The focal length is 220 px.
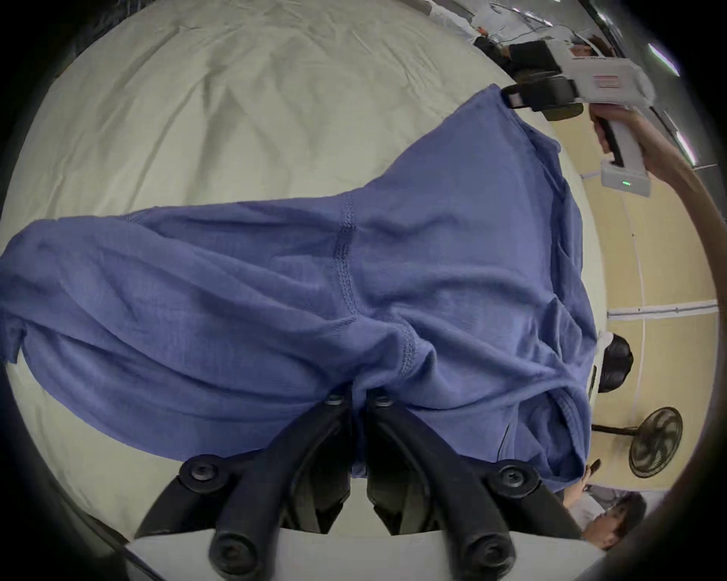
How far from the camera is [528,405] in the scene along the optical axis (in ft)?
0.377

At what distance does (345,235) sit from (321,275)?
0.071 feet

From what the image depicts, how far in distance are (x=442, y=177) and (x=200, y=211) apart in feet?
0.428

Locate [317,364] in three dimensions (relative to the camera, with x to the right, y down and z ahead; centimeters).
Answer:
(-2.1, 3.3, 9.2)

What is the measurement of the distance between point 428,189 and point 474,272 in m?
0.052

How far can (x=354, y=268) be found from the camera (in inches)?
3.85

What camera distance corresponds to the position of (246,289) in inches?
3.42

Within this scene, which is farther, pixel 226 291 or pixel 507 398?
pixel 507 398

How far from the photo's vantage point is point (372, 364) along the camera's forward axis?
9.5 centimetres

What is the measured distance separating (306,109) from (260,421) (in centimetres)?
15.5

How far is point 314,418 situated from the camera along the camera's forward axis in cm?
7.4

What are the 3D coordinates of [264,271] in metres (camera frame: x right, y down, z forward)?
(-0.045, -0.009, 0.091)

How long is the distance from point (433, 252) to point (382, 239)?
0.028 meters

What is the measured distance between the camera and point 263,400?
0.086 metres

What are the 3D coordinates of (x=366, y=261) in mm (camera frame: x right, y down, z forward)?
(1, -14, 99)

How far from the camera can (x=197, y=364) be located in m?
0.080

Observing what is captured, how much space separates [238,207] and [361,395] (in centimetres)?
10.4

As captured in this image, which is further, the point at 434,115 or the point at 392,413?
the point at 434,115

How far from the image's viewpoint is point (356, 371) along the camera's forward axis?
95 millimetres

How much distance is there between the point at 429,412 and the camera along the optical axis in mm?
100
